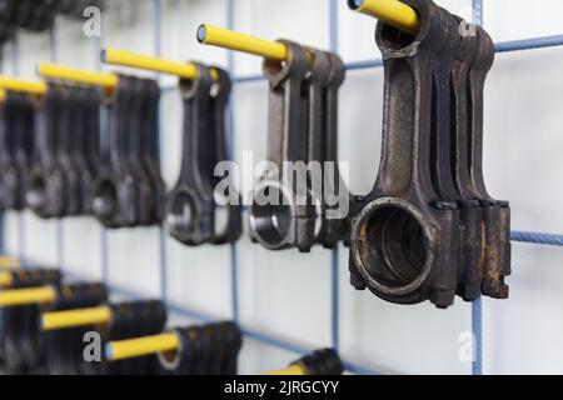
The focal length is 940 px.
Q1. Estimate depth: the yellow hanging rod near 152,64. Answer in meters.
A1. 1.189 meters

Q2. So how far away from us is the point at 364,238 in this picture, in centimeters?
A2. 96.5 centimeters

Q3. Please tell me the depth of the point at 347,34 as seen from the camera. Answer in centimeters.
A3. 121.3 centimeters

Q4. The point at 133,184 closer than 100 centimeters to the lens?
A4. No

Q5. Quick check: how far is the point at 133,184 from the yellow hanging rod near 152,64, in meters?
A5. 0.255 meters

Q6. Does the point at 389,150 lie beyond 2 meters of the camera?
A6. No

